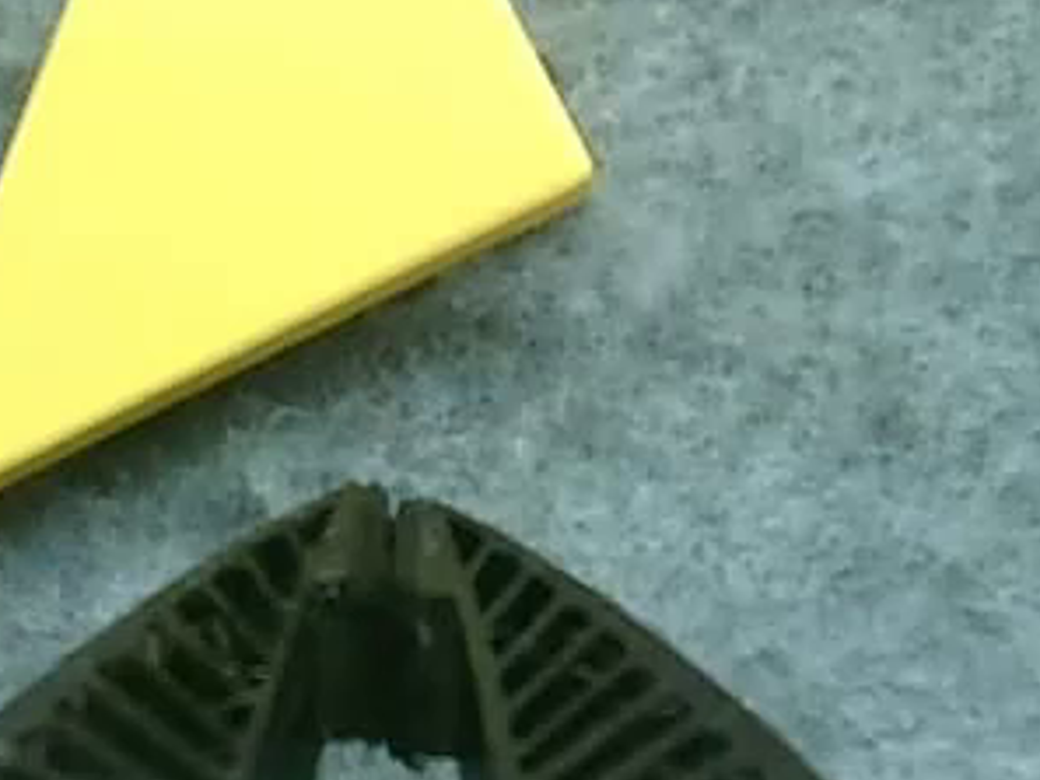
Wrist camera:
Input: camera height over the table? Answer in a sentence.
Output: The lens's height over the table is 0.143m.
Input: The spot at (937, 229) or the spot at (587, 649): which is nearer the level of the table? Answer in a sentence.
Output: Of the spot at (937, 229) and the spot at (587, 649), the spot at (937, 229) is lower.
